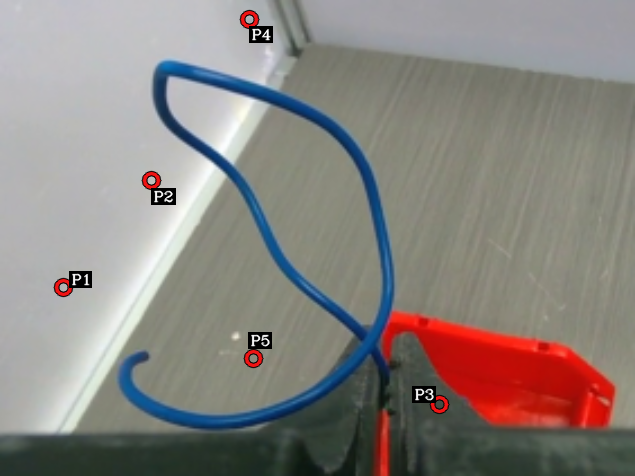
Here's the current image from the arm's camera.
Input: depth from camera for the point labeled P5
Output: Somewhere near 21.0 inches.
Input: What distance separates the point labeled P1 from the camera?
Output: Close to 21.3 inches.
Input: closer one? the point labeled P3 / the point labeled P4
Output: The closer one is the point labeled P3.
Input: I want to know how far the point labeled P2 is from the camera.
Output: Estimated at 24.1 inches.
